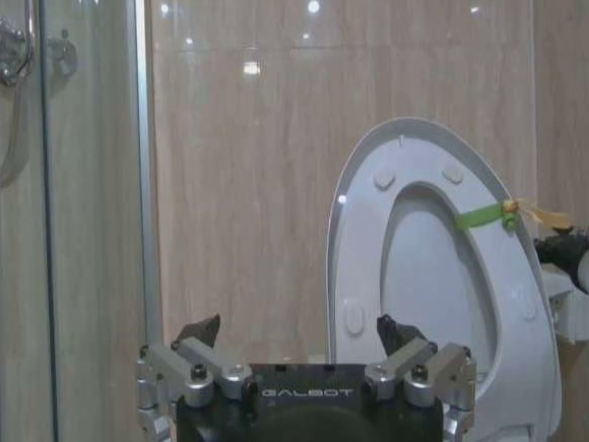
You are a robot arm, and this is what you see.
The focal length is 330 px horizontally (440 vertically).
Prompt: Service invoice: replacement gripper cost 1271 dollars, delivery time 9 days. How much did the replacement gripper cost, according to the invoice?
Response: 1271 dollars

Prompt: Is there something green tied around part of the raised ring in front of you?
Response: Yes, a green strip is tied around it.

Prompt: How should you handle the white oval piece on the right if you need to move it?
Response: Grip it gently by its edge and swing it slowly on its hinge so it doesn't slam.

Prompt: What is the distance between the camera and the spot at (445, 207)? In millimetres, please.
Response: About 636 millimeters.

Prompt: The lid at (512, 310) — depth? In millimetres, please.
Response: About 568 millimeters.

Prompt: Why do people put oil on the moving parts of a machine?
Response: Oil reduces friction, so the parts move smoothly and wear out more slowly.

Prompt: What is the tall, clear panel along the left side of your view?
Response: It is a glass panel with a metal edge, like the side of a shower enclosure.

